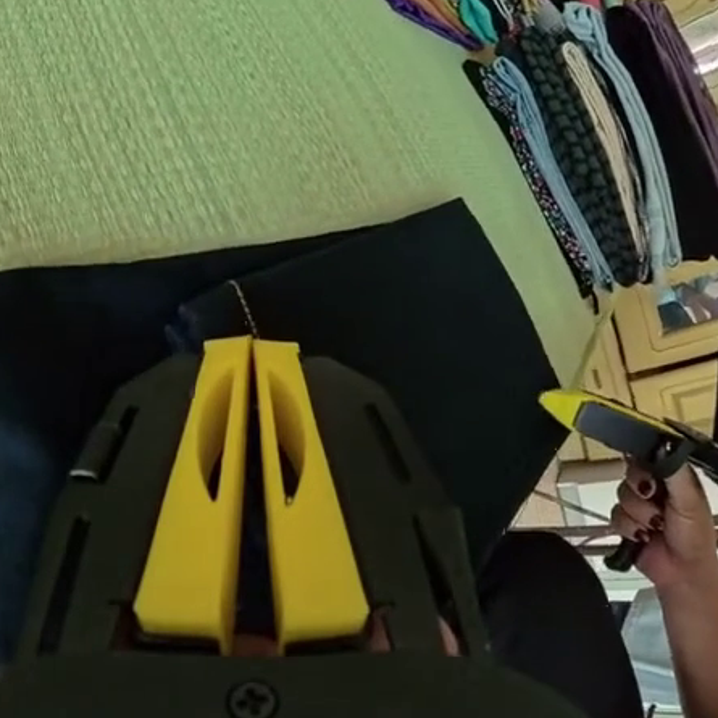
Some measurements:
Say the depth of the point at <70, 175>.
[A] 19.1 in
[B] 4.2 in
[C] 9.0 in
C
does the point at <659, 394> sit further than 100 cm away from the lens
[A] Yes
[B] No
A
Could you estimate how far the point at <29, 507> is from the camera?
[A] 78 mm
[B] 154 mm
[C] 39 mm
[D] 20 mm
B
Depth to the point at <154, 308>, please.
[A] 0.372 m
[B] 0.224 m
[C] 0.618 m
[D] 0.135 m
B
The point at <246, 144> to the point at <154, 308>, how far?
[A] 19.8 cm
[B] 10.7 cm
A
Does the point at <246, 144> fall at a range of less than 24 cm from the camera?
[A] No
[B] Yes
A
